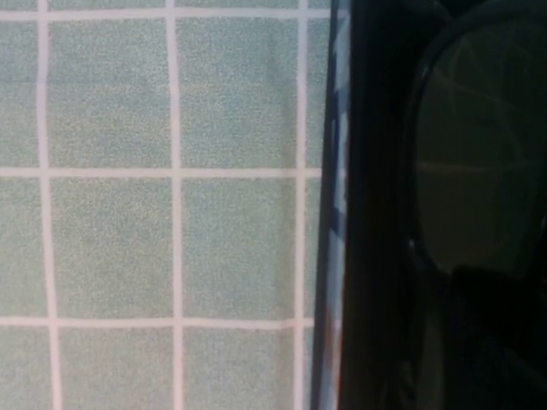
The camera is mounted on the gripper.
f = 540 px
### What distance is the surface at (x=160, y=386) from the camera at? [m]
0.198 metres or so.

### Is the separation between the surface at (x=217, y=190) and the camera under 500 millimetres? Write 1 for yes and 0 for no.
1

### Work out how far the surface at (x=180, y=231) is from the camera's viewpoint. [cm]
About 19.5 centimetres from the camera.

